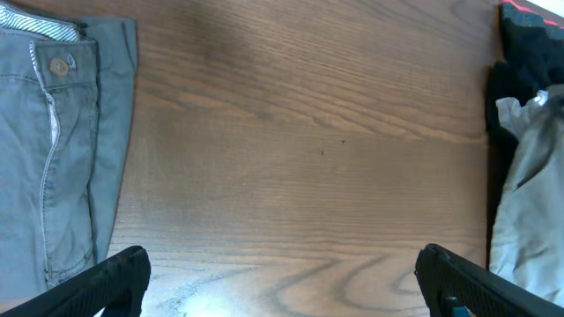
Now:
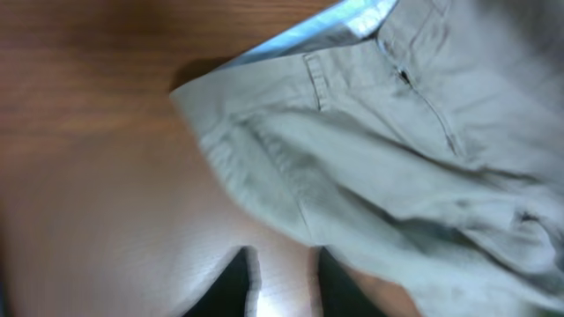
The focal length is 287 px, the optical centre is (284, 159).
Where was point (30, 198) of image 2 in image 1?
[153, 134]
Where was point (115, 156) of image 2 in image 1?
[207, 124]
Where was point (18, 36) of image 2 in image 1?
[178, 44]
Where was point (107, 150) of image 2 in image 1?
[204, 120]
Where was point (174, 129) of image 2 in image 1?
[246, 119]
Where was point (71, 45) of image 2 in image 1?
[203, 55]
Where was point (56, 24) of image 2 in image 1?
[200, 43]
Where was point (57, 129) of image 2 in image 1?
[181, 99]
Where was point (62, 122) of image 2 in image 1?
[185, 96]
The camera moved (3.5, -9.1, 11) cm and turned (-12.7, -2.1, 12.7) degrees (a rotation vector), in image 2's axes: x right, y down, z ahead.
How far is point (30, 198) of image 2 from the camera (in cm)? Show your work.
Same point in image 1: (153, 134)
Lens distortion: small
With the camera's turn undone = (153, 134) rotated by (12.7, 2.1, -12.7) degrees = (152, 99)
Parallax in x = 152 - 30 = 122 px
Pixels from centre = 152 - 284 = -132 px
Depth = (focal length · move right - pixels from centre · move ahead) / parallax = (287 · 3.5 - (-132) · 11) / 122 = (1004.5 - (-1452)) / 122 = 2456.5 / 122 = 20.1 cm
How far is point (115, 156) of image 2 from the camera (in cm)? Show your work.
Same point in image 1: (207, 124)
Lens distortion: small
With the camera's turn undone = (207, 124) rotated by (12.7, 2.1, -12.7) degrees = (202, 76)
Parallax in x = 202 - 115 = 87 px
Pixels from centre = 202 - 284 = -82 px
Depth = (focal length · move right - pixels from centre · move ahead) / parallax = (287 · 3.5 - (-82) · 11) / 87 = (1004.5 - (-902)) / 87 = 1906.5 / 87 = 21.9 cm
